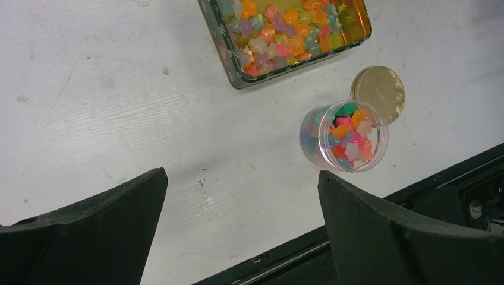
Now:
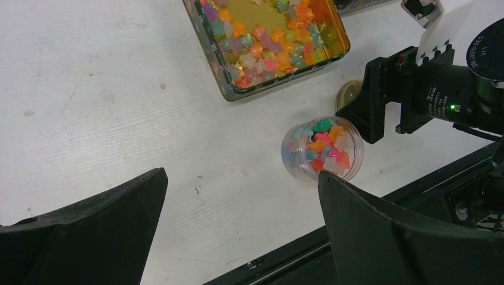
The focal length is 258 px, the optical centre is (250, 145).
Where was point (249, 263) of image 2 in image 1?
[253, 258]
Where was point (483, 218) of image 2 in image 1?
[497, 216]
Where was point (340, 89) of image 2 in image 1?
[357, 77]
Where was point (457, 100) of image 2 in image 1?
moved
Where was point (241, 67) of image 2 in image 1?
[251, 52]
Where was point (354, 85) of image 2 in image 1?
[372, 72]
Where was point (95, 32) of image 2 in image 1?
[92, 10]
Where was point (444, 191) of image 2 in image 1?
[459, 188]
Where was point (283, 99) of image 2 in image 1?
[295, 87]
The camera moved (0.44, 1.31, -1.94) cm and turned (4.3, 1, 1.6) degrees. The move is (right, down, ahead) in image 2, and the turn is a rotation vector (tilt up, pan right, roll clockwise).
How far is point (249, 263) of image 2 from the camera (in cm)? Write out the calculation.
In image 1: (253, 258)
Lens distortion: small
Without the rotation = (253, 258) rotated by (-4.3, -1, -1.6) degrees = (252, 282)
Parallax in y = 282 - 263 = 19 px
Pixels from centre = 282 - 145 = 137 px
Depth = (focal length * move down - pixels from centre * move ahead) / parallax = (258 * 1.31 - 137 * (-1.94)) / 19 = (337.98 - (-265.78)) / 19 = 603.76 / 19 = 31.8 cm
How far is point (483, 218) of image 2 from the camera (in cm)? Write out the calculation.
In image 1: (497, 216)
Lens distortion: small
Without the rotation = (497, 216) rotated by (-4.3, -1, -1.6) degrees = (496, 229)
Parallax in x = 496 - 483 = 13 px
Pixels from centre = 496 - 250 = 246 px
Depth = (focal length * move right - pixels from centre * move ahead) / parallax = (258 * 0.44 - 246 * (-1.94)) / 13 = (113.52 - (-477.24)) / 13 = 590.76 / 13 = 45.4 cm
